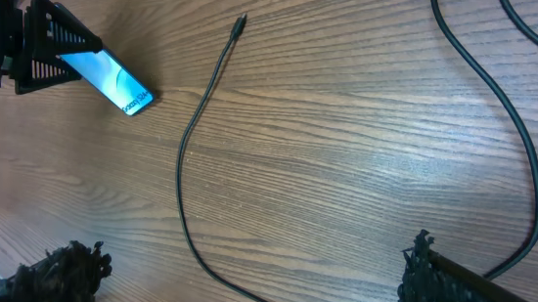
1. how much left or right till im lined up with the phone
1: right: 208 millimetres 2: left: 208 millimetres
2
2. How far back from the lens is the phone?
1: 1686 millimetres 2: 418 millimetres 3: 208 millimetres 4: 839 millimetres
2
